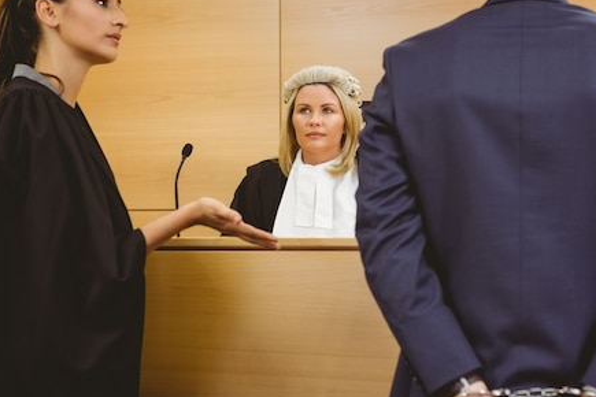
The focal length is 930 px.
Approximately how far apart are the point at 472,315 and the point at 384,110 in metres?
0.32

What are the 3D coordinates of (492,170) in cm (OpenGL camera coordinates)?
(26, 4, -125)

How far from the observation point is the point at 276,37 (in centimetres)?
473

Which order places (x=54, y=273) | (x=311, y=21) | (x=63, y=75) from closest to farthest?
(x=54, y=273) → (x=63, y=75) → (x=311, y=21)

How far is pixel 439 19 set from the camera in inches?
180

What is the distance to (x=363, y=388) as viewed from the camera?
211cm

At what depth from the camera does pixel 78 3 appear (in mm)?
2224

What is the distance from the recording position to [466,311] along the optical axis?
1289mm

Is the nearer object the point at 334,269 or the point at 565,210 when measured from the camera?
the point at 565,210

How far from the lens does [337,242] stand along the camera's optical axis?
7.07 feet

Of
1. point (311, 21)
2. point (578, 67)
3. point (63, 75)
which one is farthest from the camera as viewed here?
point (311, 21)

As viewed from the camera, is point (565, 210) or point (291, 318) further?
point (291, 318)

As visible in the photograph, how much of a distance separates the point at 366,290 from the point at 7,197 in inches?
31.9

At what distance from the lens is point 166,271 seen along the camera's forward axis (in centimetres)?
224

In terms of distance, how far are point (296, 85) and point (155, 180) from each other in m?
1.24

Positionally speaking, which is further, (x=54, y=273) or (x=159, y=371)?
(x=159, y=371)

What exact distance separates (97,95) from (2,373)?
318cm

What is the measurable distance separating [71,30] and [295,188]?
1687mm

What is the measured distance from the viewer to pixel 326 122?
12.4ft

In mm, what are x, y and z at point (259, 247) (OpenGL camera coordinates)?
(-90, -114, -2191)

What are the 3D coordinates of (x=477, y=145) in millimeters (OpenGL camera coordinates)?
(244, 72, -1252)

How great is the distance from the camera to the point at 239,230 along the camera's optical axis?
6.88ft

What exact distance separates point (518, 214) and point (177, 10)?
3.85m
